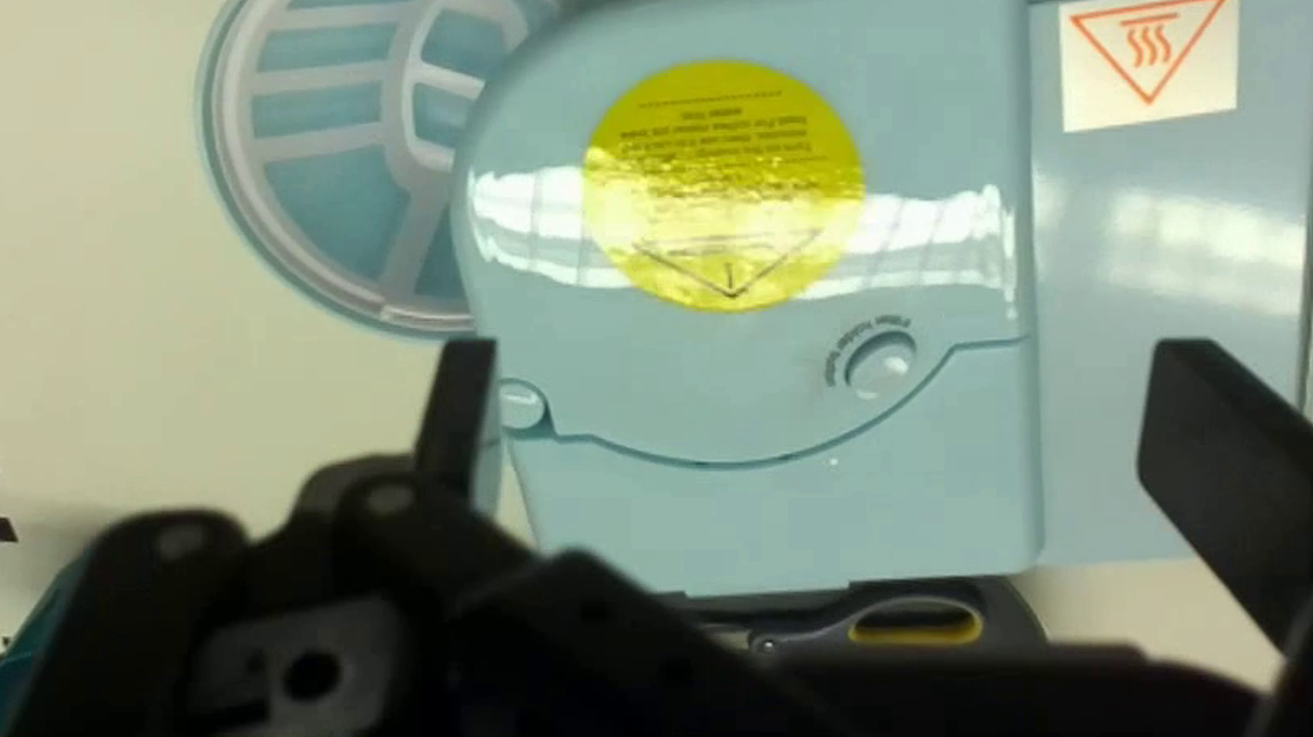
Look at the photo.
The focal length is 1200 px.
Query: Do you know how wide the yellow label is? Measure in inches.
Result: approximately 2.6 inches
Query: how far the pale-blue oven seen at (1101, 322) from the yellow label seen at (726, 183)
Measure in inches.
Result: approximately 3.9 inches
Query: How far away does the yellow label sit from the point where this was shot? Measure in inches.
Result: approximately 10.9 inches
